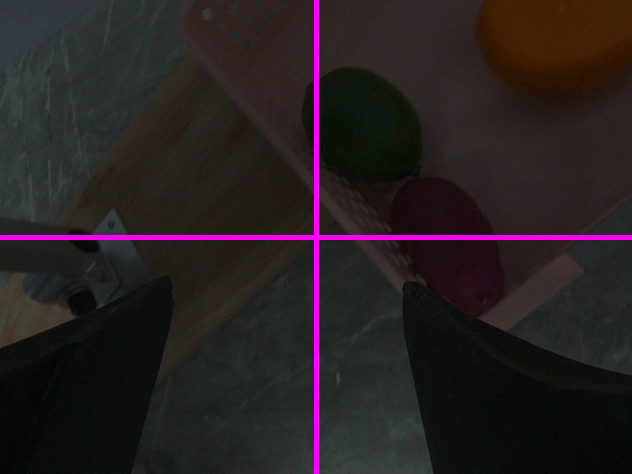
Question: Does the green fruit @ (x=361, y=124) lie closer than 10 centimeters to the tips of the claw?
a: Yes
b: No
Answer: b

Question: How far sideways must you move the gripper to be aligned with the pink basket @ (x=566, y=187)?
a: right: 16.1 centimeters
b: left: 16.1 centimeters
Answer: a

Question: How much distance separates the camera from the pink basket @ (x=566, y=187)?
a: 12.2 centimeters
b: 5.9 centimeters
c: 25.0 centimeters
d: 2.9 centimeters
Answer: c

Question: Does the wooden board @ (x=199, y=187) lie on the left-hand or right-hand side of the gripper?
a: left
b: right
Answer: a

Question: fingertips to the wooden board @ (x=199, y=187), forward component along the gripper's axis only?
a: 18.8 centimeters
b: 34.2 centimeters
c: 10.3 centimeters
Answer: a

